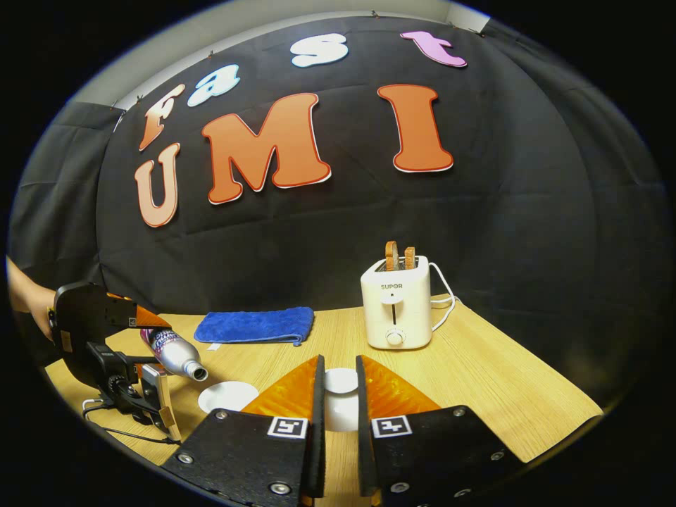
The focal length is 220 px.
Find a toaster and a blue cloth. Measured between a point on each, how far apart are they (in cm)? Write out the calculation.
Toaster: pixel (396, 289), depth ≈ 34.8 cm
Blue cloth: pixel (280, 326), depth ≈ 52.5 cm
Difference in the image plane ≈ 27.0 cm
Depth difference = 52.5 - 34.8 = 17.7 cm
Distance = sqrt(difference in the image plane^2 + depth difference^2) = sqrt(27.0^2 + 17.7^2) = 32.3 cm
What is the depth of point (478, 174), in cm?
45.4
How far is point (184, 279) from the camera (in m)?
0.659
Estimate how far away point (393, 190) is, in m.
0.515
